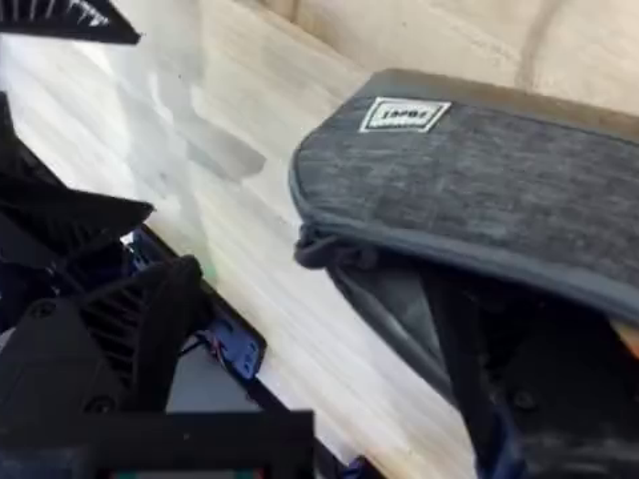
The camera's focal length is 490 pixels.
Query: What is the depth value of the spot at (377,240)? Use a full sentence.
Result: The spot at (377,240) appears at a camera distance of 18.2 centimeters.
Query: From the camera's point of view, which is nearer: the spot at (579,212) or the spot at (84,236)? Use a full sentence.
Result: Of the spot at (579,212) and the spot at (84,236), the lower depth value goes to the spot at (579,212).
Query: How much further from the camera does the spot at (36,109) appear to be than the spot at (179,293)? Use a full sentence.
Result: From the camera, the spot at (36,109) is more distant than the spot at (179,293) by 41.9 centimeters.
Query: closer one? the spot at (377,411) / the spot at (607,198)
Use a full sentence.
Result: Comparing the spot at (377,411) and the spot at (607,198), the smaller distance from the camera belongs to the spot at (607,198).
